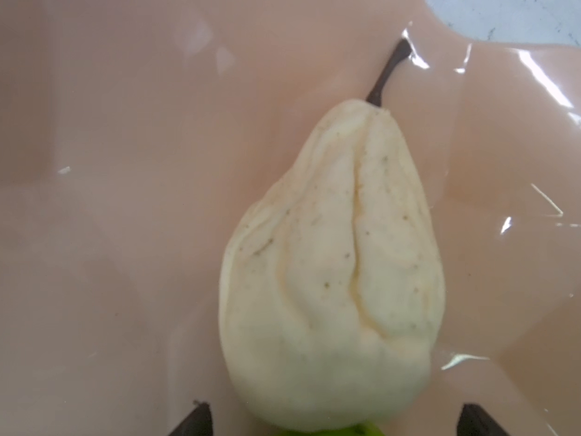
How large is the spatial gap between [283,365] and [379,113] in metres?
0.064

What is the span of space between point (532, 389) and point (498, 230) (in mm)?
59

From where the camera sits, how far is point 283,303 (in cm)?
6.9

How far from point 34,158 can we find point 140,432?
0.084 meters

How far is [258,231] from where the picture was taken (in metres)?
0.078

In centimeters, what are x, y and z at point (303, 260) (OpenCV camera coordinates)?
(0.3, 0.9, 6.8)

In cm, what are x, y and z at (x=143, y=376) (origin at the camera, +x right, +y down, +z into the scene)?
(-4.8, 5.0, 11.1)

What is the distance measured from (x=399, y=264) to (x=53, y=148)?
0.295ft

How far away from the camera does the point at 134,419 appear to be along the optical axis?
109mm

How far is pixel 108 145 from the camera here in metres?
0.093

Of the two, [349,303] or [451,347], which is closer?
[349,303]

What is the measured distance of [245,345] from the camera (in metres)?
0.072

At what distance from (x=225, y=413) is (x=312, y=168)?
0.088m

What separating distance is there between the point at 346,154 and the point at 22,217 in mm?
82

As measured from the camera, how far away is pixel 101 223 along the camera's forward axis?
0.095 m

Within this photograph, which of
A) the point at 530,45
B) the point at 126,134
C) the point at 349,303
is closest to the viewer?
the point at 349,303

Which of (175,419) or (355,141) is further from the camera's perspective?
(175,419)

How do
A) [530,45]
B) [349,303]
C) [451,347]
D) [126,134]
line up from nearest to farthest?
[349,303]
[126,134]
[451,347]
[530,45]

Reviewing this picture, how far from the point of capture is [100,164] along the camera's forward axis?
0.093 metres

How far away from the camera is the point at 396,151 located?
8.0 cm

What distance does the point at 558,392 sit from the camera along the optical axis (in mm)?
99

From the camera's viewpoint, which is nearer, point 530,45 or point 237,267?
point 237,267

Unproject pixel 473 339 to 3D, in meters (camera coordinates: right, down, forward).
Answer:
(0.076, 0.047, 0.117)
